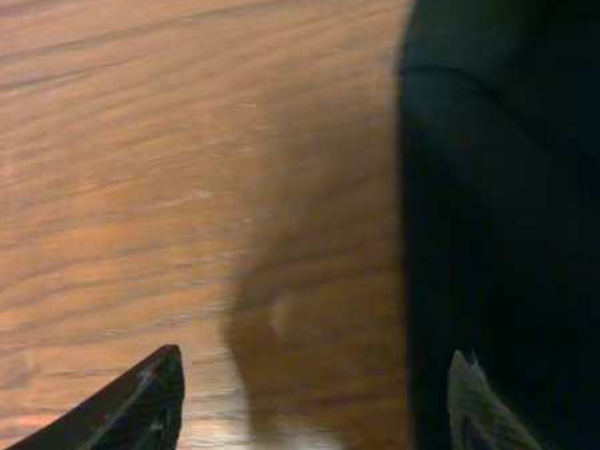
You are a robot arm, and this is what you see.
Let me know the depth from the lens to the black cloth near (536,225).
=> 99 mm.
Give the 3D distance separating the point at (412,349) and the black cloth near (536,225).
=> 41 mm.
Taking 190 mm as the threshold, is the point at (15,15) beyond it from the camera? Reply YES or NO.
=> NO.
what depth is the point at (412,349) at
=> 102 mm.
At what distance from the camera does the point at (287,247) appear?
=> 113 mm.
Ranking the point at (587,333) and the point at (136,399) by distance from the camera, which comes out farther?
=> The point at (587,333).
